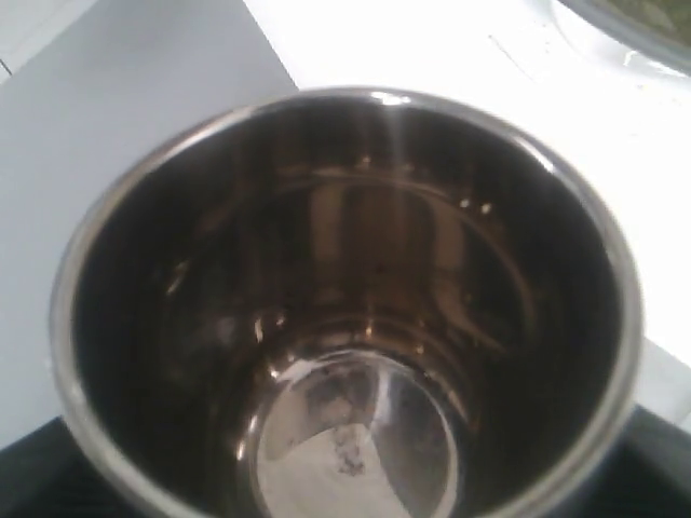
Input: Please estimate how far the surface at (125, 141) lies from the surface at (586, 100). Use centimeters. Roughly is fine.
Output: 69
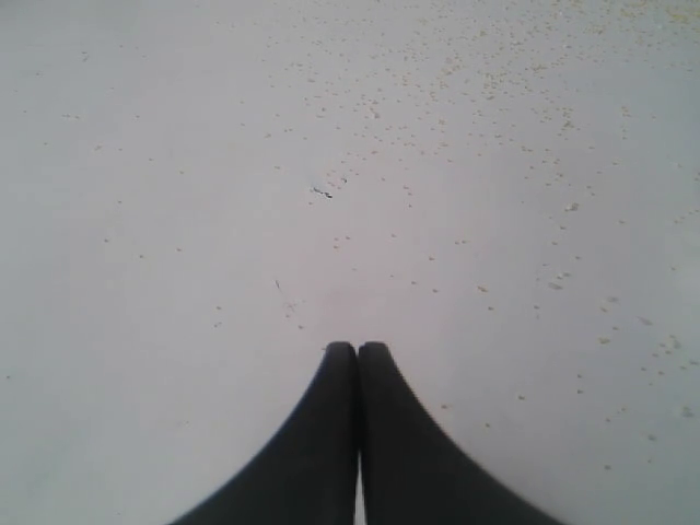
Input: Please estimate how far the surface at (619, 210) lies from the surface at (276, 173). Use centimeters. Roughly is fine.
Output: 20
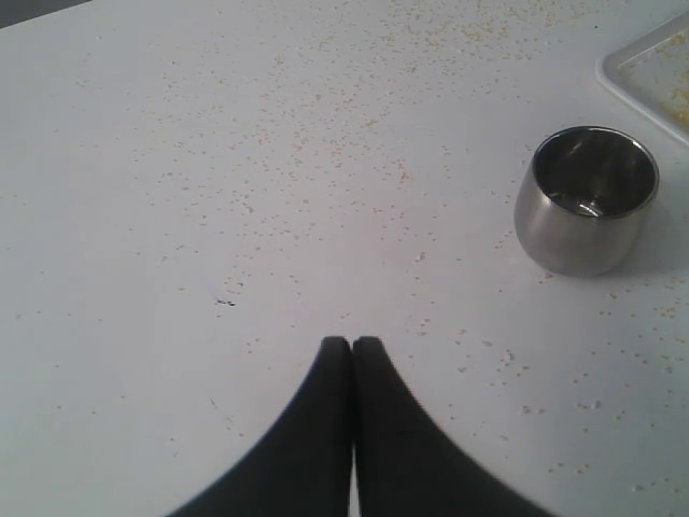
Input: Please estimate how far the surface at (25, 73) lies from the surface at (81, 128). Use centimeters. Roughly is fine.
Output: 12
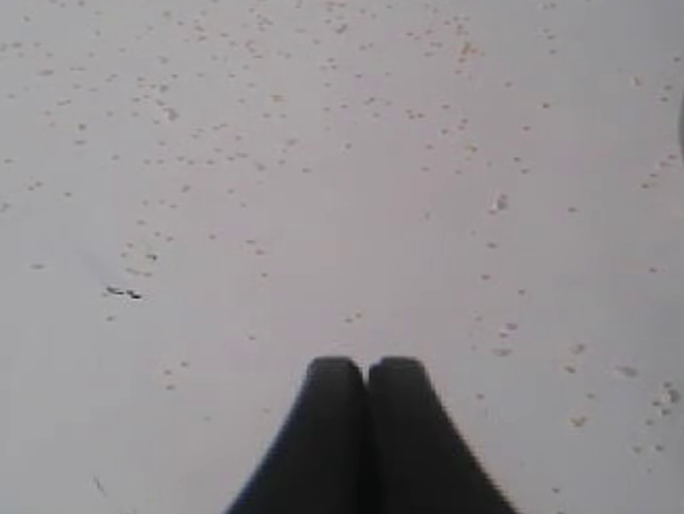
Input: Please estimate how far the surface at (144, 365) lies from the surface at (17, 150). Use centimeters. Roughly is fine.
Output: 11
